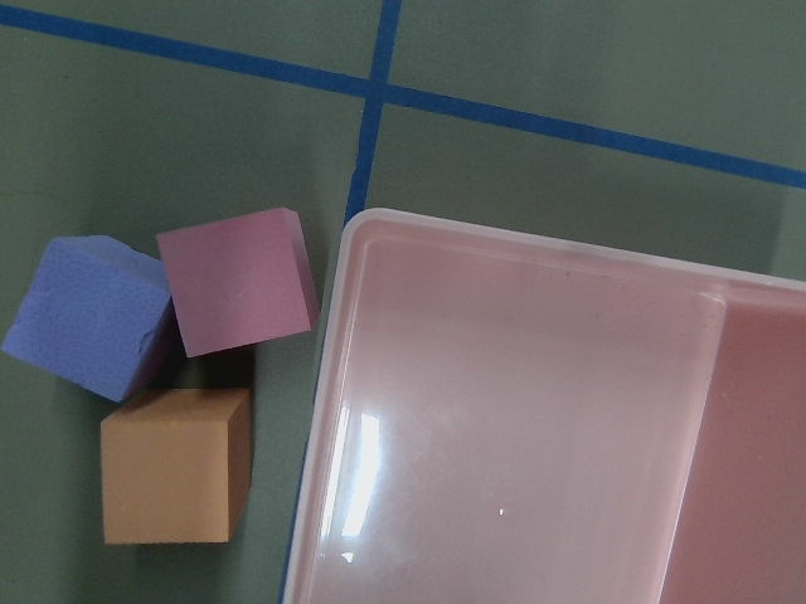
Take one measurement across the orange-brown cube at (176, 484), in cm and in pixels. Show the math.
Physical size ≈ 7.9 cm
Opposite edges: (175, 390), (177, 541)
Apparent size = sqrt((177 - 175)^2 + (541 - 390)^2) = 151 px
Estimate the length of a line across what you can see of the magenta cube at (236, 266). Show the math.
Physical size ≈ 5.8 cm
Opposite edges: (226, 220), (253, 342)
Apparent size = sqrt((253 - 226)^2 + (342 - 220)^2) = 125 px
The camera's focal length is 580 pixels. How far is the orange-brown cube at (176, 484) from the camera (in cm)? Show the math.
Depth = focal length * physical size / apparent size = 580 * 7.9 / 151 = 30.3 cm
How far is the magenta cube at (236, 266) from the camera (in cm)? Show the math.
Depth = focal length * physical size / apparent size = 580 * 5.8 / 125 = 26.9 cm
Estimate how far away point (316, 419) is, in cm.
23.9
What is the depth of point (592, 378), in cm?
34.7
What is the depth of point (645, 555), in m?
0.36
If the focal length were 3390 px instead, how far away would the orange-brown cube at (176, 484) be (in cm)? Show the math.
Depth = focal length * physical size / apparent size = 3390 * 7.9 / 151 = 177.4 cm
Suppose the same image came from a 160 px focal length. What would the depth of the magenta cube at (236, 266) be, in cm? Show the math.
Depth = focal length * physical size / apparent size = 160 * 5.8 / 125 = 7.4 cm
